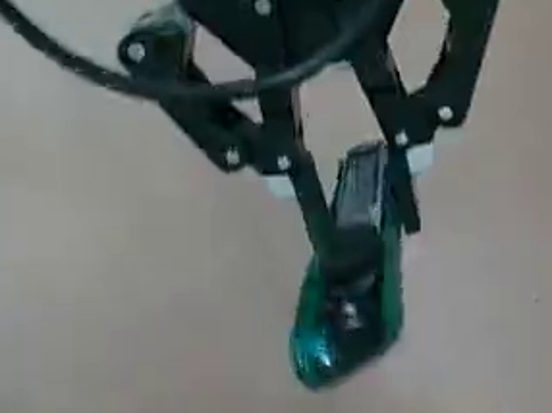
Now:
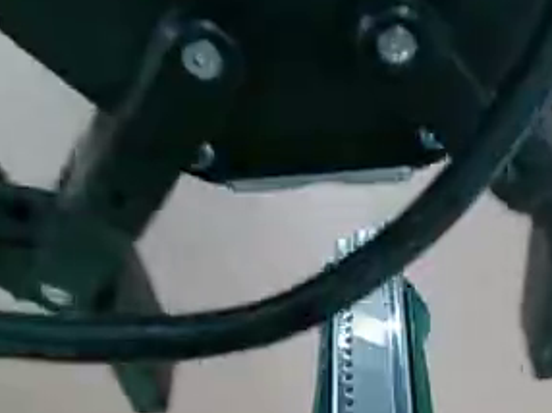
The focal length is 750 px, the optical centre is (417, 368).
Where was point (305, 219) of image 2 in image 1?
hidden
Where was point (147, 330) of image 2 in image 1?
moved
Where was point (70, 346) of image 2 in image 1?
moved
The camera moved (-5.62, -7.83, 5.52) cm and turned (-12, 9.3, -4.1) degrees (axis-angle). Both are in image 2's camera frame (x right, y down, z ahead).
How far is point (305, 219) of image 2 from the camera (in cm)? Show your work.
Match in image 1: hidden, so can't triangulate
Depth ≈ 59.8 cm
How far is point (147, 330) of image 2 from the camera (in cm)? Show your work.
Match in image 1: it moved, so can't triangulate
Depth ≈ 10.8 cm
